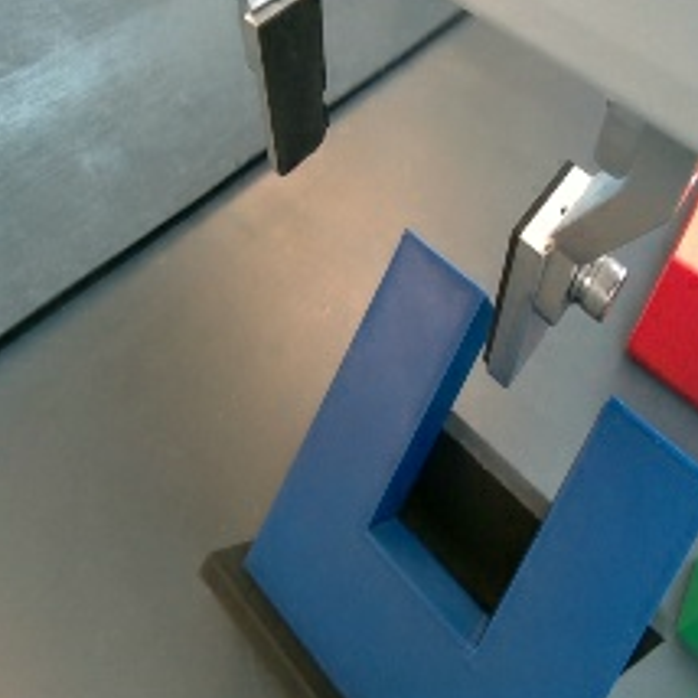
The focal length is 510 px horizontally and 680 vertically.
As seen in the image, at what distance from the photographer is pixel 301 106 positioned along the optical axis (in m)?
0.167

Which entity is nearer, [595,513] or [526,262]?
[526,262]

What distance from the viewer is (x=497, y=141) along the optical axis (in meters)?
0.352

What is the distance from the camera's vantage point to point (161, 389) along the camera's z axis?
24.1cm

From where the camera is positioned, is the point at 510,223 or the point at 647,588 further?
the point at 510,223

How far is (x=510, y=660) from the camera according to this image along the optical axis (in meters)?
0.137

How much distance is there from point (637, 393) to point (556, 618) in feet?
0.508

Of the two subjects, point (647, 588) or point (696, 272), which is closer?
point (647, 588)

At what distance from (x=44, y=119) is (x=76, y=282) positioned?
6.3cm

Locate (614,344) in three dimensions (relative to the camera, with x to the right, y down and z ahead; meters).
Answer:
(0.143, -0.002, 0.267)

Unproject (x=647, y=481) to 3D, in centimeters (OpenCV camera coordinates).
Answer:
(7.6, 2.5, 12.7)

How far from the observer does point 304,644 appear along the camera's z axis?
160 millimetres

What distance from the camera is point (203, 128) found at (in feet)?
0.986

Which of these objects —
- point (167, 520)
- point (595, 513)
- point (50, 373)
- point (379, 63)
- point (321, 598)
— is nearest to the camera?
point (595, 513)

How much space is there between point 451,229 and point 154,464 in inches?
7.51

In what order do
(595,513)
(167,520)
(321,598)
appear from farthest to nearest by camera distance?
(167,520), (321,598), (595,513)

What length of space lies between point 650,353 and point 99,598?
0.263 metres

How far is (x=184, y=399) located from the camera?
23.9 centimetres

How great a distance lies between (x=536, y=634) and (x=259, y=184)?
0.821ft

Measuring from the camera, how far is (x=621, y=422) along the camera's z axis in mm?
131

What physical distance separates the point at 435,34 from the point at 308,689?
15.58 inches

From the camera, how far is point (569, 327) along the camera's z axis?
10.68 inches

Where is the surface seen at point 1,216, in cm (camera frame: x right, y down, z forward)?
(-16.5, -4.7, 24.4)
